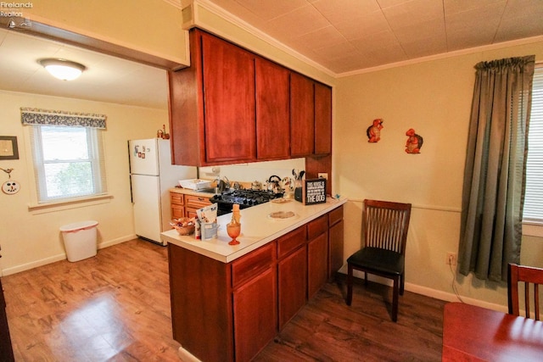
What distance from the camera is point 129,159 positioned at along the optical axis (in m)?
4.45

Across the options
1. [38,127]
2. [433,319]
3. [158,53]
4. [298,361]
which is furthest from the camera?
[38,127]

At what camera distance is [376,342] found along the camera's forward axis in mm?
2045

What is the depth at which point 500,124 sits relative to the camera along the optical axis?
2.15 m

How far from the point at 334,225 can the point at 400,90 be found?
61.7 inches

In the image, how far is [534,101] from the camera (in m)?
2.12

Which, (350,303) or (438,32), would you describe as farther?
(350,303)

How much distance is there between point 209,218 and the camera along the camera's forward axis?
1742 millimetres

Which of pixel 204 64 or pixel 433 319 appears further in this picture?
pixel 433 319

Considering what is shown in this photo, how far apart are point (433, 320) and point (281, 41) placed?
8.88 feet

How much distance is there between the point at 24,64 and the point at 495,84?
4109mm

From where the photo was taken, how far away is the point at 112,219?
14.0ft

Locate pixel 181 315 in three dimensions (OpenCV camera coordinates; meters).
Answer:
(-0.64, 0.96, 1.86)

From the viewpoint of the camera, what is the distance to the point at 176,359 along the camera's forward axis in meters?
1.91

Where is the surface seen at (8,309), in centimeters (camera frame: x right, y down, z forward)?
(-257, 126, 254)

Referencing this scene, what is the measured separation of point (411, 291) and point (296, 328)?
4.51 feet

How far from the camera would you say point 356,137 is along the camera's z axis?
9.76 feet

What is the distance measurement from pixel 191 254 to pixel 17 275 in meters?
3.22

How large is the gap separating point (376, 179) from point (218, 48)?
2113 millimetres

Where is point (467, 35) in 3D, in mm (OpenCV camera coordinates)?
(1517, -1127, 2004)

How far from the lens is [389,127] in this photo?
2762 millimetres

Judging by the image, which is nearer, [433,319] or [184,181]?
[433,319]

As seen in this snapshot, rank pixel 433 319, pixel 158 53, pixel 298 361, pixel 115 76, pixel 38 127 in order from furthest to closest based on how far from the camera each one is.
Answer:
pixel 38 127, pixel 115 76, pixel 433 319, pixel 298 361, pixel 158 53
